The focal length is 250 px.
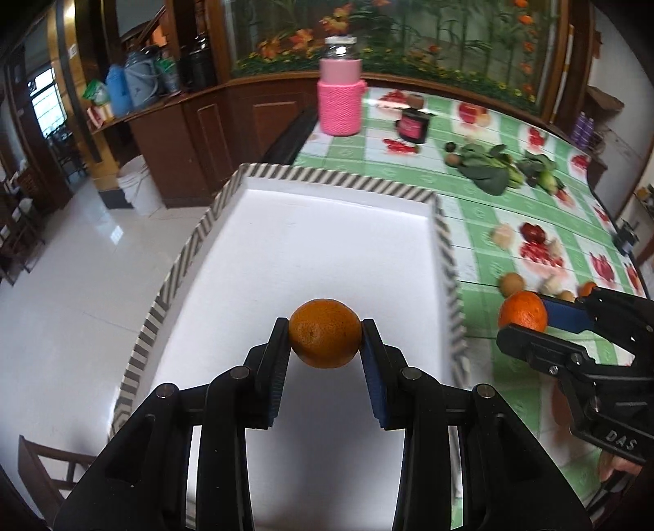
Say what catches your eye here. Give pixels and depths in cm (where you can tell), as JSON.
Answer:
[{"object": "white tray", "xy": [327, 228], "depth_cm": 25.1}, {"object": "pink knit-covered jar", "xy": [339, 104], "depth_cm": 35.5}, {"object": "tiled floor", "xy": [61, 286]}, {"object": "dark jar", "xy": [413, 124], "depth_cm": 37.2}]

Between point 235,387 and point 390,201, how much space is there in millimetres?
248

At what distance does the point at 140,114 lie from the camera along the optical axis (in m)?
0.883

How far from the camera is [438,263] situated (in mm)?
219

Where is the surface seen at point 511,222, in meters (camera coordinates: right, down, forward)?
(0.260, -0.062, 0.276)

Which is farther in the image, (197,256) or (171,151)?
(171,151)

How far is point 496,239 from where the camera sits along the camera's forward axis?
0.810 feet

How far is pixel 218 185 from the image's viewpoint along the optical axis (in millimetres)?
1387

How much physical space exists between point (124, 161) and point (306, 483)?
2.073 metres

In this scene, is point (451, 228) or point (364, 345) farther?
point (451, 228)

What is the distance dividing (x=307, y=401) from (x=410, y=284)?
0.436ft

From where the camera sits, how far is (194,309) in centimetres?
19.0

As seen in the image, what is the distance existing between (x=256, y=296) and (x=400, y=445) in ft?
0.530

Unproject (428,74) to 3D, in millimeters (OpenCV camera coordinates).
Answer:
(511, -941, 886)

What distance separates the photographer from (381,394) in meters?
0.073

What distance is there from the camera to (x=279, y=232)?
0.807 feet

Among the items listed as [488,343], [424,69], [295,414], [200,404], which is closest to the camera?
[200,404]

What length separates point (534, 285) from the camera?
0.706ft
